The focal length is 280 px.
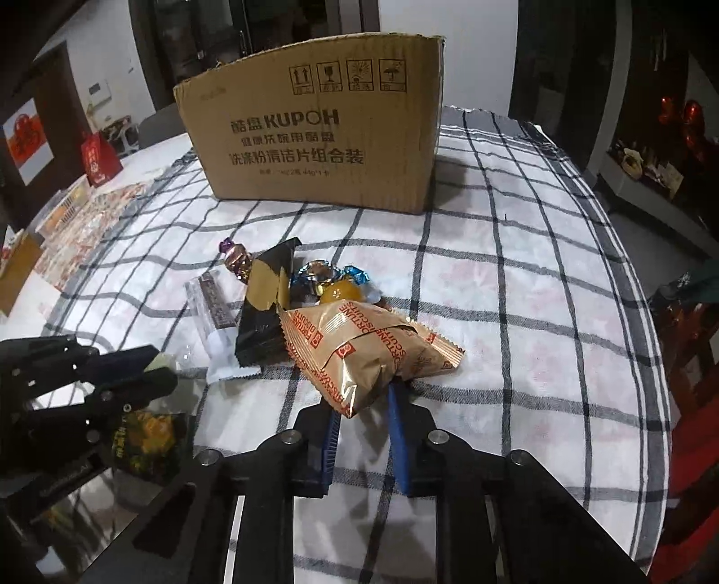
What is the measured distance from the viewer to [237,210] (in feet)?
0.84

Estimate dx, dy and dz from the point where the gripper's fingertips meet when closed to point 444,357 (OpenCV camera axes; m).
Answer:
(0.041, -0.011, 0.011)

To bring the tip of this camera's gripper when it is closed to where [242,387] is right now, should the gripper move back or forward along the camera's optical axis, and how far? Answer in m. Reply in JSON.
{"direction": "forward", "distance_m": 0.021}

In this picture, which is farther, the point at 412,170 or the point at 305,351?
the point at 412,170

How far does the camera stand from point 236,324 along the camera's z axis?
0.17 m

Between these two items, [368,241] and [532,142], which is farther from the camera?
[532,142]

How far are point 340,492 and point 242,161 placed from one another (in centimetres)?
27.2

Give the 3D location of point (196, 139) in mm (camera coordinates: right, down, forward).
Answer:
(-166, -169, 200)

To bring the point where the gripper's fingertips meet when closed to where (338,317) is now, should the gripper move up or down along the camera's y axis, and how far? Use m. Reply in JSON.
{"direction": "up", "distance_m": 0.033}

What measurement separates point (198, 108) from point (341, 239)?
189 millimetres

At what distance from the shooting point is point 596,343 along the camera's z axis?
0.473 feet

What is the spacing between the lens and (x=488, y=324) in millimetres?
163

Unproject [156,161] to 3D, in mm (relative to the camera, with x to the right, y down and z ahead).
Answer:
(-515, -369, 471)

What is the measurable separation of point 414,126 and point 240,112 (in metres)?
0.14

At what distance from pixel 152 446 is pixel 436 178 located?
13.23 inches

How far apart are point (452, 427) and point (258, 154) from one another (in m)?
0.26

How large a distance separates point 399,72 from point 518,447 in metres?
0.23

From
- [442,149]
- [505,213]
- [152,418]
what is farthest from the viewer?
[442,149]

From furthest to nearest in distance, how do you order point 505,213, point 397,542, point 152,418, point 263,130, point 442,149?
point 442,149 > point 505,213 > point 263,130 > point 152,418 > point 397,542

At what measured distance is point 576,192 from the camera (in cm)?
25.0

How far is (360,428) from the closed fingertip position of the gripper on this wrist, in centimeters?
2.6

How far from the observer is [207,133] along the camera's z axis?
192 mm

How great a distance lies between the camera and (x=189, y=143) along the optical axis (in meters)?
0.48

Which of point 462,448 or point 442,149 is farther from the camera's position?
point 442,149

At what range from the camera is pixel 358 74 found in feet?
0.43

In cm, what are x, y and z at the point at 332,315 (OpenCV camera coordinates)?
(-1.3, 0.3, 11.7)

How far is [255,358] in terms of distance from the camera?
0.15 metres
